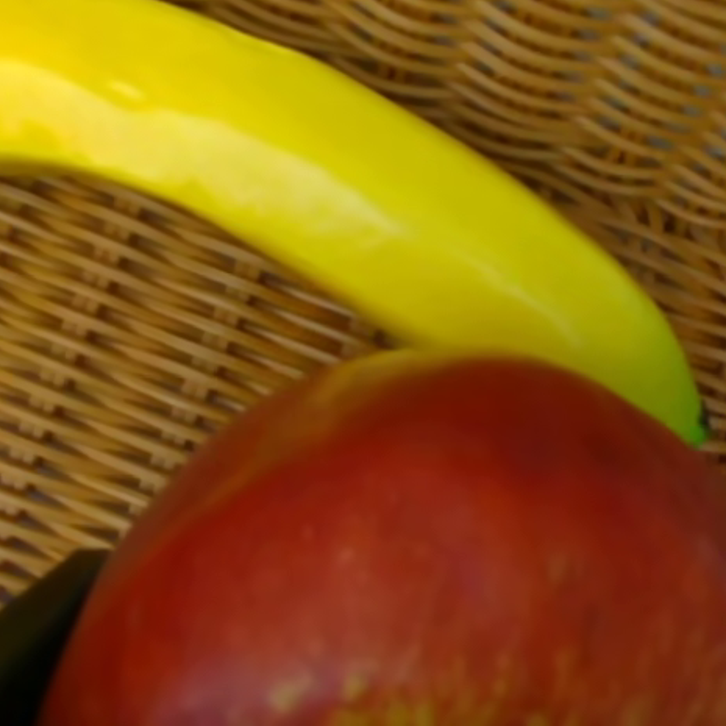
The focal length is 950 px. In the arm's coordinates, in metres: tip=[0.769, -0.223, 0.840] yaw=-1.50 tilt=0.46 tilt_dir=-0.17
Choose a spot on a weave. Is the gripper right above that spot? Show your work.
Weave: at (71, 416)
Where the gripper would land: (438, 590)
Error right in the image ≈ -0.059 m
Error up in the image ≈ 0.021 m
Image right, in the arm's axes = (cos(yaw), sin(yaw)) = (cos(-1.50), sin(-1.50)) = (0.071, -0.997)
Image up, in the arm's axes = (-sin(yaw), cos(yaw)) = (0.997, 0.071)
Move = error right × image right + error up × image up = -0.059 × (0.071, -0.997) + 0.021 × (0.997, 0.071) = (0.017, 0.060) m
New position = tip + move = (0.769, -0.223) + (0.017, 0.060) = (0.786, -0.163) m
Length of the move = √(0.017² + 0.060²) = 0.062 m
Lined up (within 0.02 m)? 0.062 ≥ 0.02, so no
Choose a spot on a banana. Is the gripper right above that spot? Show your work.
Banana: at (306, 180)
Where the gripper would land: (438, 590)
Error right in the image ≈ -0.016 m
Error up in the image ≈ 0.058 m
Image right, in the arm's axes = (cos(yaw), sin(yaw)) = (cos(-1.50), sin(-1.50)) = (0.071, -0.997)
Image up, in the arm's axes = (-sin(yaw), cos(yaw)) = (0.997, 0.071)
Move = error right × image right + error up × image up = -0.016 × (0.071, -0.997) + 0.058 × (0.997, 0.071) = (0.057, 0.020) m
New position = tip + move = (0.769, -0.223) + (0.057, 0.020) = (0.826, -0.203) m
Length of the move = √(0.057² + 0.020²) = 0.060 m
Lined up (within 0.02 m)? 0.060 ≥ 0.02, so no
